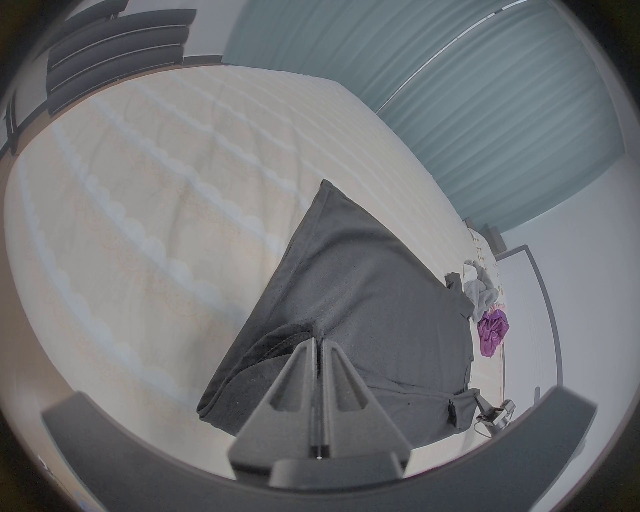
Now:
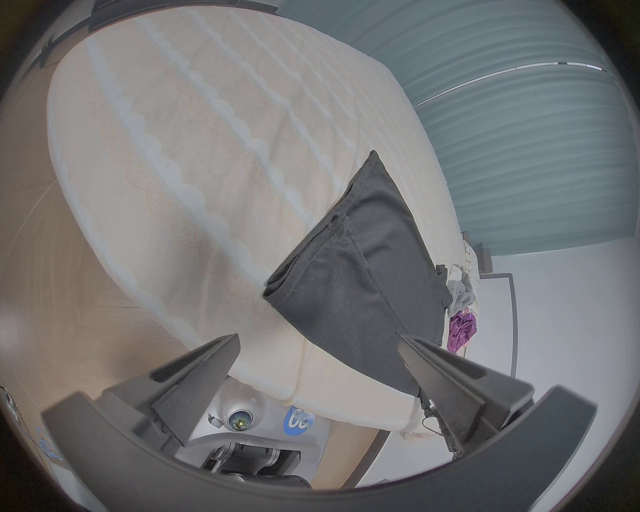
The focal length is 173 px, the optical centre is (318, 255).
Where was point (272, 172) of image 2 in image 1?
[175, 271]
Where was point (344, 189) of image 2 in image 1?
[283, 251]
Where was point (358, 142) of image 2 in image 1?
[300, 178]
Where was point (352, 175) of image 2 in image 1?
[296, 225]
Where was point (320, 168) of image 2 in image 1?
[243, 236]
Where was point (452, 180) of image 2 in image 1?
[437, 172]
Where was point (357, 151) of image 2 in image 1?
[298, 190]
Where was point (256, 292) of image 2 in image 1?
[191, 415]
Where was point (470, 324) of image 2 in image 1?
[500, 322]
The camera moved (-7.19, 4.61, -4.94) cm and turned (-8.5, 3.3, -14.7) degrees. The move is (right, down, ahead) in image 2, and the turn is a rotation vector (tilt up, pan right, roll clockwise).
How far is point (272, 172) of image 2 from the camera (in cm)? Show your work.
In image 1: (175, 271)
Lens distortion: too large to triangulate
Estimated depth ~ 15.2 cm
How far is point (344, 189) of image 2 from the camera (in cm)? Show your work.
In image 1: (283, 251)
Lens distortion: small
Without the rotation = (283, 251) rotated by (8.5, -3.3, 14.7) degrees = (277, 215)
Parallax in x = 277 - 344 = -67 px
Pixels from centre = 277 - 318 = -41 px
Depth = (focal length * move right - pixels from centre * move ahead) / parallax = (173 * (-7.19) - (-41) * (-4.94)) / (-67) = (-1243.87 - 202.54) / (-67) = -1446.41 / (-67) = 21.6 cm
